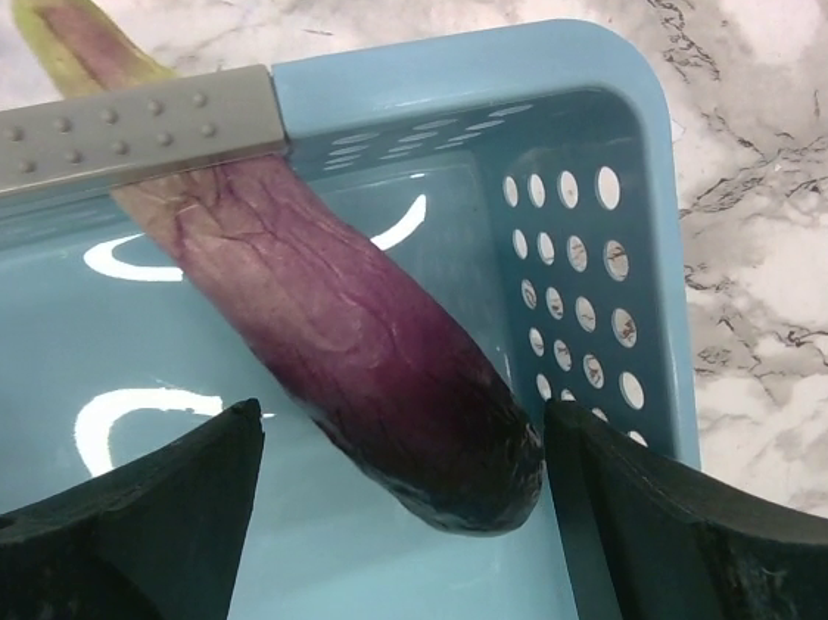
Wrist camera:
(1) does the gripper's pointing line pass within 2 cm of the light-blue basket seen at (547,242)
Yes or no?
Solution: no
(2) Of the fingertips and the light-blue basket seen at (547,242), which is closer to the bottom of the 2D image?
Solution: the fingertips
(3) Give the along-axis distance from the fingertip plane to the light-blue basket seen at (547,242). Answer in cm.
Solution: 3.3 cm
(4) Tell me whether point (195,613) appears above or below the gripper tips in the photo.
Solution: below
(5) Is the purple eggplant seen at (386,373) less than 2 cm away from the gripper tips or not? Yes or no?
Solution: no
